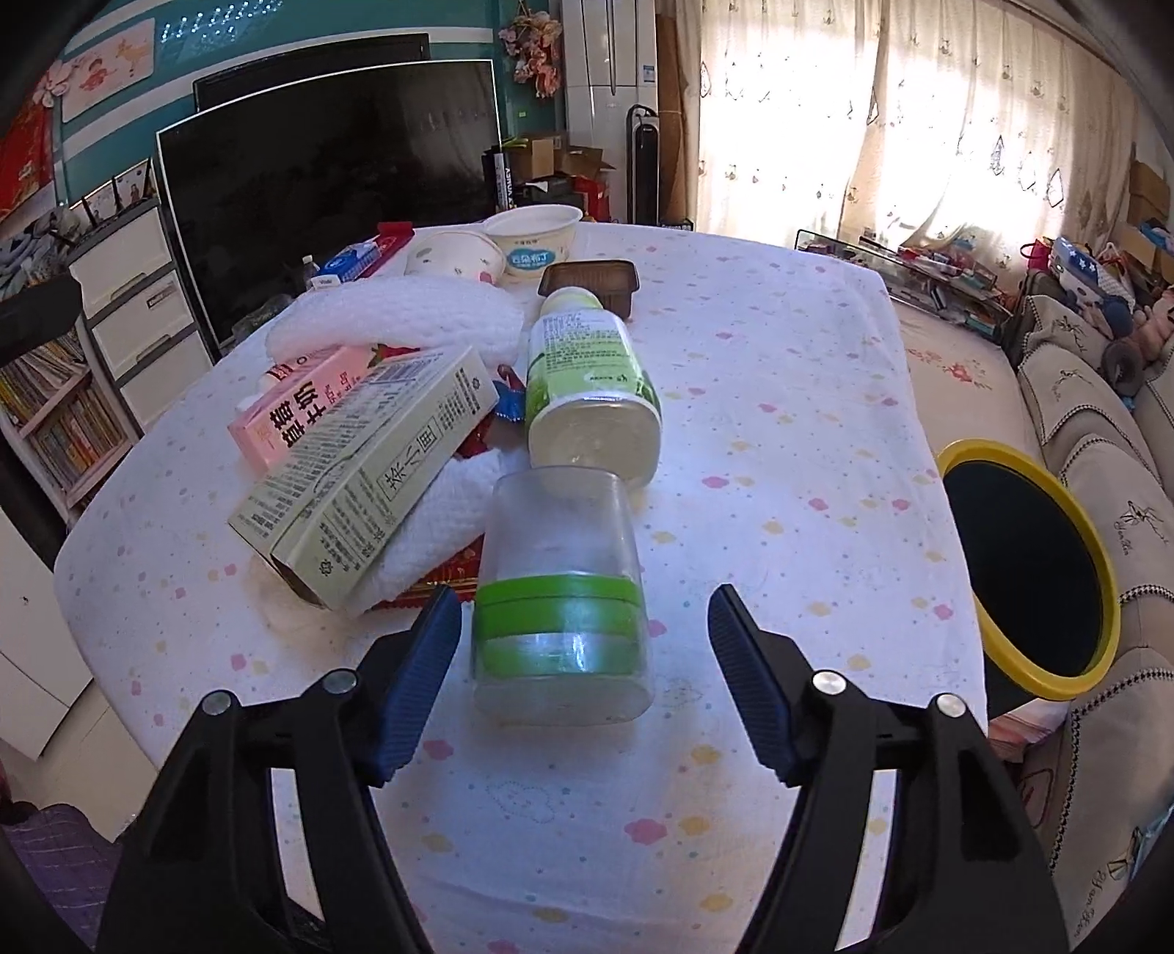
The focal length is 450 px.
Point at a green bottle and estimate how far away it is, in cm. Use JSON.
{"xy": [587, 388], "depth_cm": 15.2}
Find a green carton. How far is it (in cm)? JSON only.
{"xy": [366, 478], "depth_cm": 13.3}
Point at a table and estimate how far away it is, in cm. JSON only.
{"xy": [807, 439], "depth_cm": 21.2}
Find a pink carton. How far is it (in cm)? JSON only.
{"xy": [293, 410], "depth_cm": 17.6}
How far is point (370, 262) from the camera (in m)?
0.44
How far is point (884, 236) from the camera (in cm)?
188.6
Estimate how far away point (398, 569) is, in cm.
14.1
